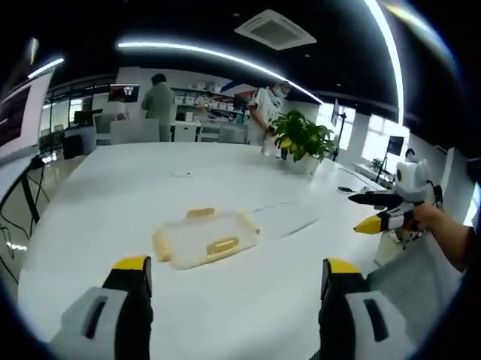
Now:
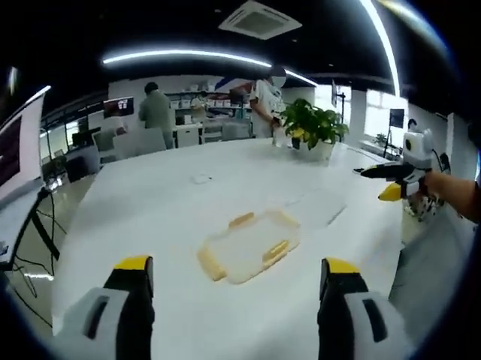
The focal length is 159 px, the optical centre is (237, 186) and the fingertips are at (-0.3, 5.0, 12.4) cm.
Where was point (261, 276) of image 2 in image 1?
[206, 267]
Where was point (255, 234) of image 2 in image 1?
[211, 229]
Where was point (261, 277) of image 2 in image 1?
[205, 268]
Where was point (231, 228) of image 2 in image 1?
[188, 218]
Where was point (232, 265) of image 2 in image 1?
[179, 252]
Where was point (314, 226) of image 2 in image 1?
[275, 233]
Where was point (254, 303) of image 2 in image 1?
[189, 290]
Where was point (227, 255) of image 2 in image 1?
[177, 242]
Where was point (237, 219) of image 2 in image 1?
[194, 211]
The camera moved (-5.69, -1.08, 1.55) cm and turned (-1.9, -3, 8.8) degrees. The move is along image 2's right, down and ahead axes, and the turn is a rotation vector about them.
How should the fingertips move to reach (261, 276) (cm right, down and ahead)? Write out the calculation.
In image 1: (206, 267)
Lens distortion: too large to triangulate
Depth ≈ 21.4 cm
Right of the camera ≈ 3.7 cm
Down from the camera ≈ 13.9 cm
From the fingertips = (right, down, depth) - fingertips = (3.7, 13.9, 21.4) - (-0.3, 5.0, 12.4) = (4.0, 8.9, 9.0) cm
If I closed now, would that point be between the fingertips? no
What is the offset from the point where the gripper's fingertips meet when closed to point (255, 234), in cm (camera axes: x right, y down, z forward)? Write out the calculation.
In image 1: (211, 229)
Lens distortion: small
Corrected for the turn = (211, 229) rotated by (1.9, 3, -8.8) degrees = (226, 226)
Parallax in x = 226 - 255 = -29 px
Pixels from centre = 226 - 237 = -11 px
Depth = (focal length · move right - pixels from centre · move ahead) / parallax = (159 · (-5.69) - (-11) · 1.55) / (-29) = (-904.71 - (-17.05)) / (-29) = -887.66 / (-29) = 30.6 cm
Right of the camera ≈ 3.5 cm
Down from the camera ≈ 9.6 cm
From the fingertips = (right, down, depth) - fingertips = (3.5, 9.6, 30.6) - (-0.3, 5.0, 12.4) = (3.8, 4.6, 18.2) cm
If I closed now, would that point be between the fingertips? no
